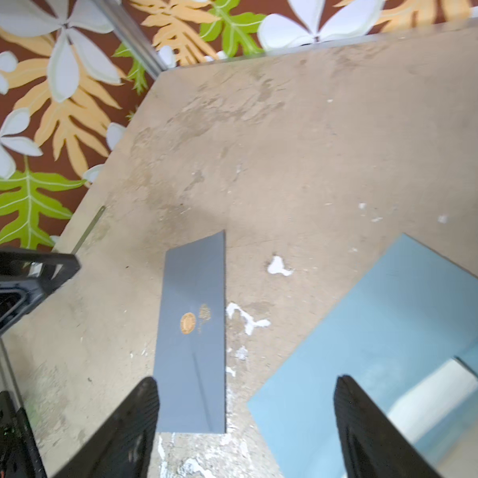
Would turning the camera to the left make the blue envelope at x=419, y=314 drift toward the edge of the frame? yes
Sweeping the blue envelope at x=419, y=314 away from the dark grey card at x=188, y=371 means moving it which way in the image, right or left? right
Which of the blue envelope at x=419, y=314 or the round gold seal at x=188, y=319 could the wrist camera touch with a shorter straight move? the blue envelope
